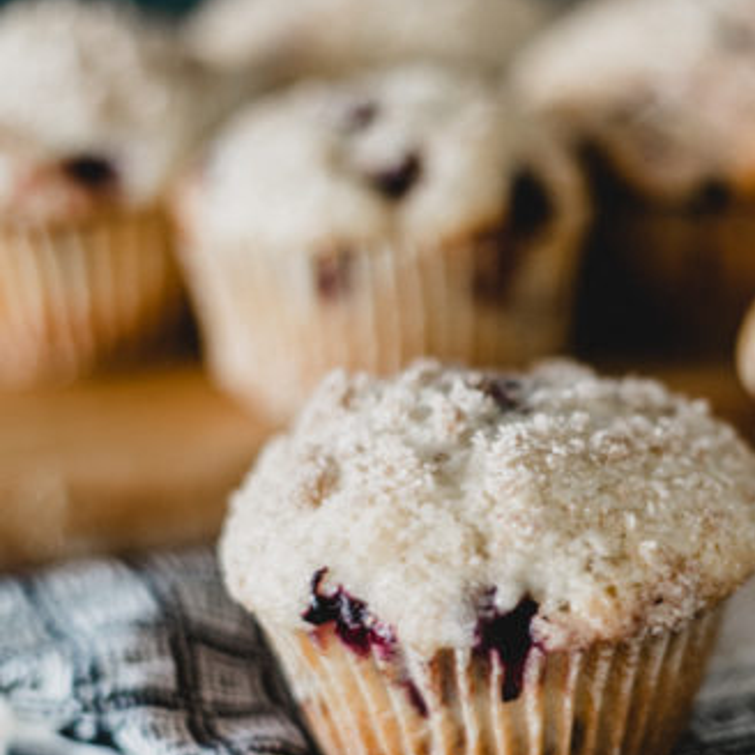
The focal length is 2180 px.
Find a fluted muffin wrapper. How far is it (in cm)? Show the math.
Location: (489, 733)
Edge pixels: (304, 723), (687, 714)
Size in pixels = √((687 − 304)² + (723 − 714)²) = 383 px
Physical size ≈ 5.4 cm
Depth = focal length × physical size ÷ size in pixels = 2180 × 5.4 ÷ 383 = 30.7 cm
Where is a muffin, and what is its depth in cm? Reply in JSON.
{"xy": [493, 578], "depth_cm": 29.3}
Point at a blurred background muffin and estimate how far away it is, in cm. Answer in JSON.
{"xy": [726, 143], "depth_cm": 41.0}
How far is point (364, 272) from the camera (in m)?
0.39
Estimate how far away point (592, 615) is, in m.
0.29
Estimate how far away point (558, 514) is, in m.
0.30
